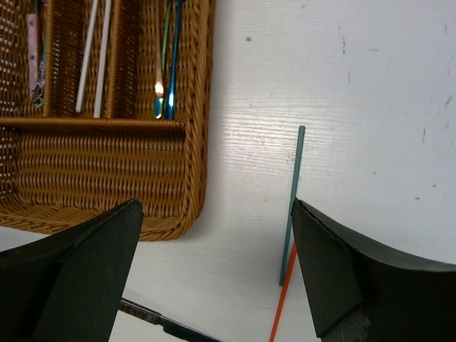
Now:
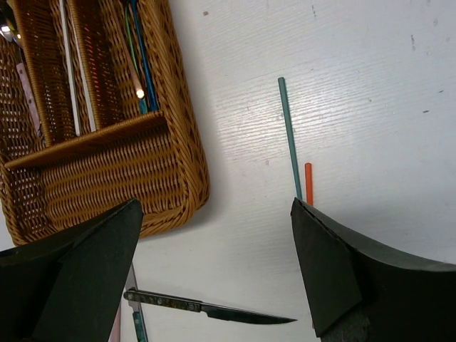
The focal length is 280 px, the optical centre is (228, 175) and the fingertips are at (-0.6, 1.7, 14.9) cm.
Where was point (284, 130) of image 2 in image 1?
[291, 175]
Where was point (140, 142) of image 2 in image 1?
[144, 140]
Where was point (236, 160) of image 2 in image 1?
[237, 188]
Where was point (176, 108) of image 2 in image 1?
[199, 125]
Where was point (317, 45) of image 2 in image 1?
[343, 108]
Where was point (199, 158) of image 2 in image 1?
[202, 177]
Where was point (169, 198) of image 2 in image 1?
[158, 205]
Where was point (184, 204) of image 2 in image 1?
[180, 220]
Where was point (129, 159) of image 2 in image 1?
[126, 153]
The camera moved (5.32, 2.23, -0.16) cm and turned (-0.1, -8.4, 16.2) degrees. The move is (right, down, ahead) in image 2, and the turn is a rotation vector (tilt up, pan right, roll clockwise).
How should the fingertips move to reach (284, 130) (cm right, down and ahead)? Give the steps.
Same point in image 1: (291, 175)
Lens distortion: small
Corrected for the turn = (291, 175) rotated by (0.1, 8.4, -16.2) degrees = (333, 150)
Parallax in x = 333 - 284 = 49 px
Pixels from centre = 333 - 228 = 105 px
Depth = (focal length * move right - pixels from centre * move ahead) / parallax = (280 * 5.32 - 105 * (-0.16)) / 49 = (1489.6 - (-16.8)) / 49 = 1506.4 / 49 = 30.7 cm
Right of the camera = (x - centre x) * depth / focal length = (284 - 228) * 30.7 / 280 = 6.1 cm
Down from the camera = (y - centre y) * depth / focal length = (130 - 175) * 30.7 / 280 = -4.9 cm
From the fingertips = (right, down, depth) - fingertips = (6.1, -4.9, 30.7) - (-0.6, 1.7, 14.9) = (6.7, -6.6, 15.8) cm
If I closed now, would that point be between the fingertips? no
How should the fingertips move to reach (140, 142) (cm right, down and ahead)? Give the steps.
Same point in image 1: (144, 140)
Lens distortion: small
Corrected for the turn = (144, 140) rotated by (0.1, 8.4, -16.2) degrees = (180, 159)
Parallax in x = 180 - 140 = 40 px
Pixels from centre = 180 - 228 = -48 px
Depth = (focal length * move right - pixels from centre * move ahead) / parallax = (280 * 5.32 - (-48) * (-0.16)) / 40 = (1489.6 - 7.68) / 40 = 1481.92 / 40 = 37.0 cm
Right of the camera = (x - centre x) * depth / focal length = (140 - 228) * 37.0 / 280 = -11.6 cm
Down from the camera = (y - centre y) * depth / focal length = (142 - 175) * 37.0 / 280 = -4.4 cm
From the fingertips = (right, down, depth) - fingertips = (-11.6, -4.4, 37.0) - (-0.6, 1.7, 14.9) = (-11.0, -6.1, 22.1) cm
If I closed now, would that point be between the fingertips? no
